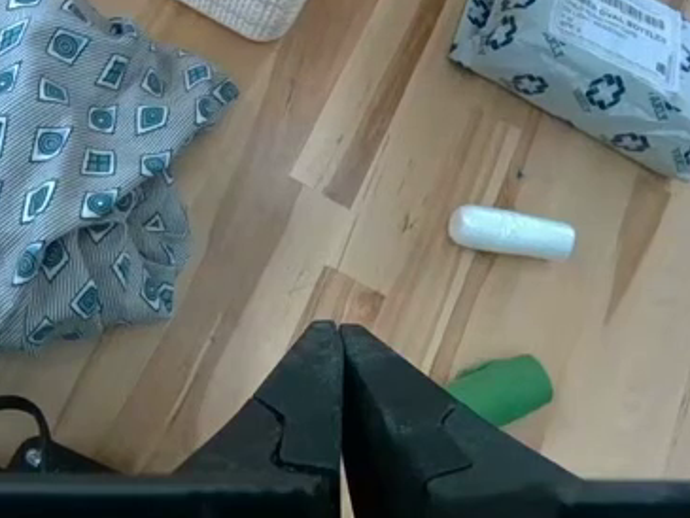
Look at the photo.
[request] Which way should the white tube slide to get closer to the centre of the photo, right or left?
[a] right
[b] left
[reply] b
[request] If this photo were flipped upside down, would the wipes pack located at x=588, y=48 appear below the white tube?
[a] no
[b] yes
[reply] b
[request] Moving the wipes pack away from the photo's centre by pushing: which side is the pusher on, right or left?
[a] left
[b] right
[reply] a
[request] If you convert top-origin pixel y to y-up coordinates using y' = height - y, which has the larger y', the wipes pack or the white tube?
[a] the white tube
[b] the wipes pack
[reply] b
